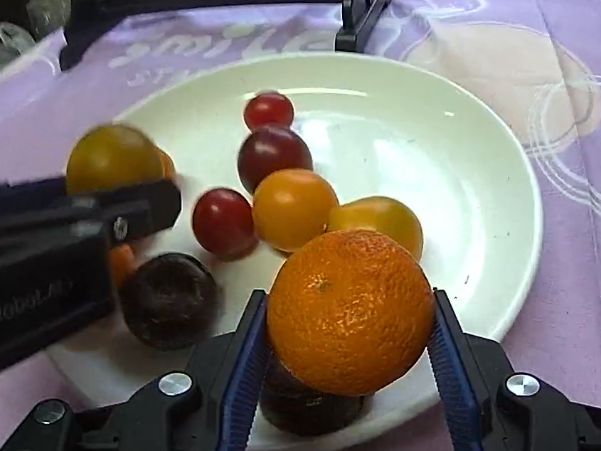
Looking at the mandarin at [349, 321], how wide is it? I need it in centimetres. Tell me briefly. Around 4.1 centimeters across.
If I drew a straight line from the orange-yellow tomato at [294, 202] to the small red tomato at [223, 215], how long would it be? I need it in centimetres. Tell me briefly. It comes to 3.6 centimeters.
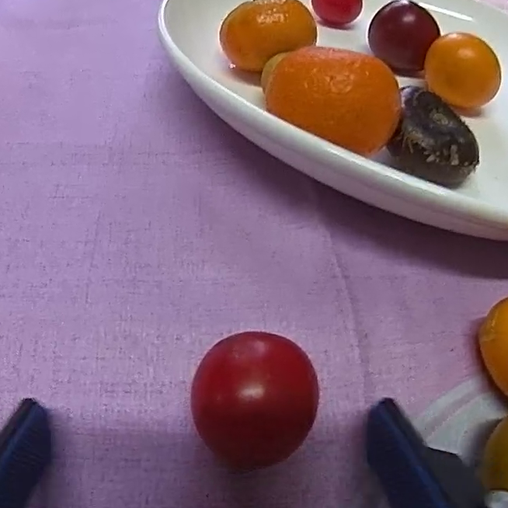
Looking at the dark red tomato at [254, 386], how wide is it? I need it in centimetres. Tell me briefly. Around 3.1 centimeters across.
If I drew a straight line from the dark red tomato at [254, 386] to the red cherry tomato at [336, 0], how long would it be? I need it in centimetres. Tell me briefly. It comes to 23.5 centimeters.
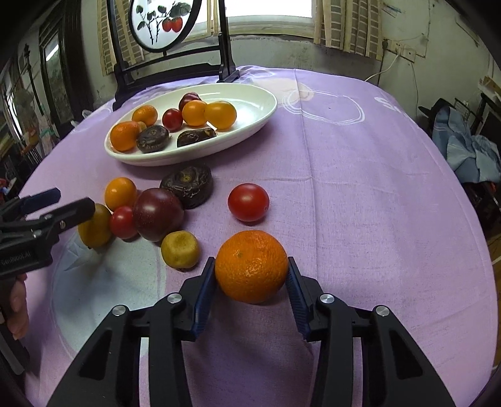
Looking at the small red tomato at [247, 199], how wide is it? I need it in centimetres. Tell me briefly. Around 3.1 centimeters across.
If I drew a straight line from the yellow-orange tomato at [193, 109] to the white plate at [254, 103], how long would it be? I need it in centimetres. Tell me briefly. It comes to 10.1 centimeters.
